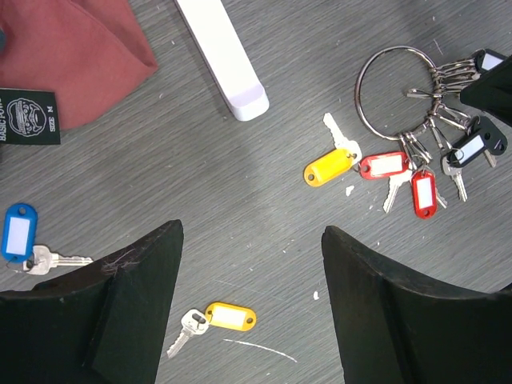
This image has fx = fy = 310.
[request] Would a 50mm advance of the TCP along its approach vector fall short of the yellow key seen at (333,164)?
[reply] yes
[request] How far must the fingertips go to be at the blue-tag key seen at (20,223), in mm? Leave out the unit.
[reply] 208
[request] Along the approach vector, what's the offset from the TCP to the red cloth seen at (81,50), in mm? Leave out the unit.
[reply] 130
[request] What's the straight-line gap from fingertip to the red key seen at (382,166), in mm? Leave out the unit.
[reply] 188
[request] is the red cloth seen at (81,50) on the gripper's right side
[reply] no
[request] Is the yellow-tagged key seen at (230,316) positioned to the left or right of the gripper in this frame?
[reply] left
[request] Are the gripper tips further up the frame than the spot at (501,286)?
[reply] yes
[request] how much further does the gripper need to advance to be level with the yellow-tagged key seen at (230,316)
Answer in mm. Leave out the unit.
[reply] 13
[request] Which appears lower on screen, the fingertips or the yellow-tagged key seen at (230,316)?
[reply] the yellow-tagged key seen at (230,316)
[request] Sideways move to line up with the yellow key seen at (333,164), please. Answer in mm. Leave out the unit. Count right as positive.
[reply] 70
